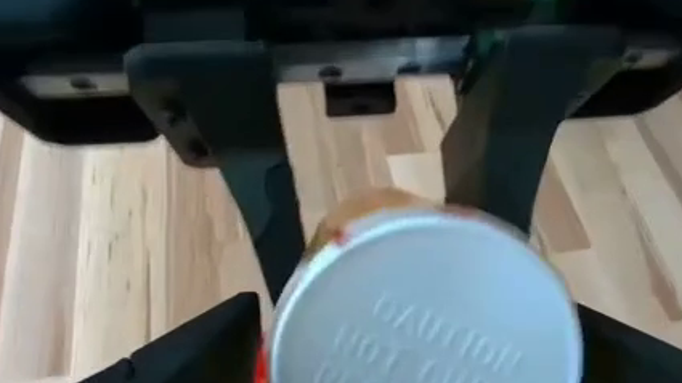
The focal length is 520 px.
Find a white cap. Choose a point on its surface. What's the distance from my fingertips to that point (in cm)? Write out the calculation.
Where the fingertips would meet: at (410, 324), depth ~ 11.0 cm
White cap: at (426, 348), depth ~ 7.3 cm
Forward = object depth - fingertip depth = 7.3 - 11.0 = -3.7 cm
Right of the fingertips ~ -0.1 cm
Down from the fingertips ~ -0.3 cm
Distance = sqrt(forward**2 + right**2 + down**2) = sqrt((-3.7)**2 + (-0.1)**2 + (-0.3)**2) = 3.7 cm
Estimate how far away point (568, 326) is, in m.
0.075
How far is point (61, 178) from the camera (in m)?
0.374
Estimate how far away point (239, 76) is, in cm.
10.4
